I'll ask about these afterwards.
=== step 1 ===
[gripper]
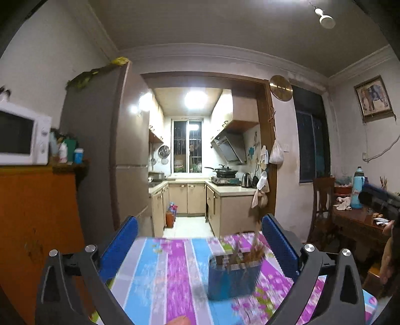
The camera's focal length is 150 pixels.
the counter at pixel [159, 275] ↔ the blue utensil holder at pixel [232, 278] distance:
27cm
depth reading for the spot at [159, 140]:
314cm
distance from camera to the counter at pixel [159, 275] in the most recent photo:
43cm
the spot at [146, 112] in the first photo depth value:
119cm
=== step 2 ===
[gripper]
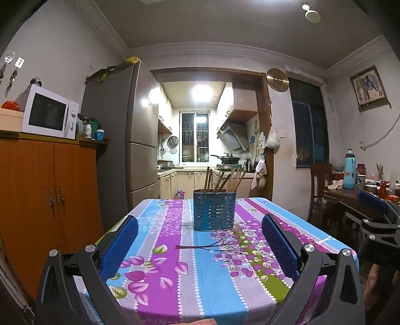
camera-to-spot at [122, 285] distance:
22cm
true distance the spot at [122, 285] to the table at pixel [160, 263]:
12cm
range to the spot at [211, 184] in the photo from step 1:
256cm
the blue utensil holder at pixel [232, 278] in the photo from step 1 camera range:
31cm
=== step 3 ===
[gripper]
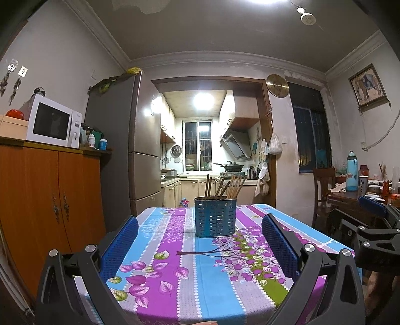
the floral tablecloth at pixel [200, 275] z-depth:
30cm
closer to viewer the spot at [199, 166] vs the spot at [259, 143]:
The spot at [259, 143]
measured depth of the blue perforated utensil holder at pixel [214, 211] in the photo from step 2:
51cm
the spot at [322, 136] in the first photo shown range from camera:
172cm
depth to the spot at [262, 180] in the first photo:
163cm
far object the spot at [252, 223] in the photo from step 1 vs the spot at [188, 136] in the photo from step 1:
The spot at [188, 136] in the photo from step 1
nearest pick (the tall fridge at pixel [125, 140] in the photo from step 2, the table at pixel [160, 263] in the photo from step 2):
The table
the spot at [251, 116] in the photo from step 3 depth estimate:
196cm
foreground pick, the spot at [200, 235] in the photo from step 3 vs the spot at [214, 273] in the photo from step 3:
The spot at [214, 273] in the photo from step 3
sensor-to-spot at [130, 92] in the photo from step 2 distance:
98cm
